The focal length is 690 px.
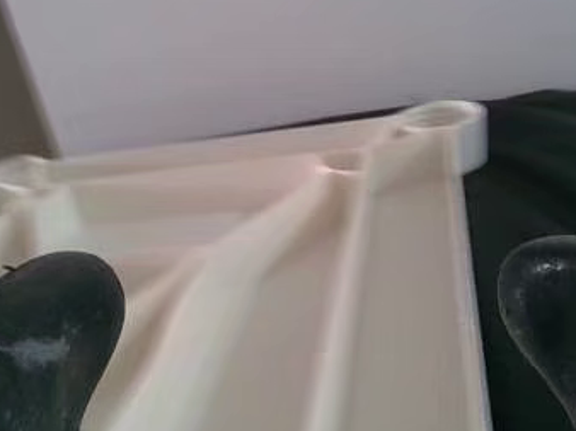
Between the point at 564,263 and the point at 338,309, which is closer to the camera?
the point at 564,263

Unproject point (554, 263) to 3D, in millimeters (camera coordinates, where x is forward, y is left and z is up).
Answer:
(90, -34, -6)

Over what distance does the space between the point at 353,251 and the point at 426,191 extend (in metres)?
0.080

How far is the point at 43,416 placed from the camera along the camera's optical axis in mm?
73

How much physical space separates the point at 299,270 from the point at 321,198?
0.081 meters

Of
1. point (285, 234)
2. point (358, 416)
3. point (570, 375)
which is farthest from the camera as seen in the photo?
point (285, 234)

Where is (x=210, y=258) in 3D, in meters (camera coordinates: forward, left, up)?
(0.404, 0.045, -0.025)

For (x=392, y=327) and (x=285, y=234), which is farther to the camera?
(x=285, y=234)

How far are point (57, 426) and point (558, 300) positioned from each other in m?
0.061

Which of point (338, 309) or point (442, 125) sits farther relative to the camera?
point (442, 125)

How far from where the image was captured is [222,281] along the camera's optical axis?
0.371 meters

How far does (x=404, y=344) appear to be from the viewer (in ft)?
0.948

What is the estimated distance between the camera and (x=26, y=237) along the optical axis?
0.461 m

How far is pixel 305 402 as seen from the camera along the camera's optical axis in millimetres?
274

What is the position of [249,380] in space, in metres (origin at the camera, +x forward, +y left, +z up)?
(0.293, 0.016, -0.069)

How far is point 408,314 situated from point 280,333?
0.194 ft

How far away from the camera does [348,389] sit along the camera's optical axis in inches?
10.52

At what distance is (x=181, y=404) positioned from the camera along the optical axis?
27.2 centimetres

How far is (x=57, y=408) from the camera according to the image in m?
0.076

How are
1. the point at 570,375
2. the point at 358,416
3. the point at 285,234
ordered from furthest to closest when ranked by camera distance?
the point at 285,234 > the point at 358,416 > the point at 570,375

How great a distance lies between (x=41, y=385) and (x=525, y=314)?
6.2 cm

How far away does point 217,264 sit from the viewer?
39.5 cm
